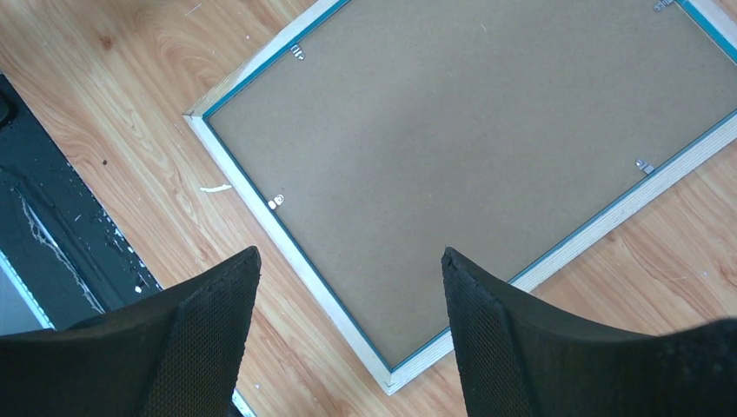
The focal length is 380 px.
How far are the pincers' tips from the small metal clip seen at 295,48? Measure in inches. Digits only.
11.8

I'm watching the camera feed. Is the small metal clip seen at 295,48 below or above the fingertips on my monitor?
above

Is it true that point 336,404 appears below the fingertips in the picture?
yes

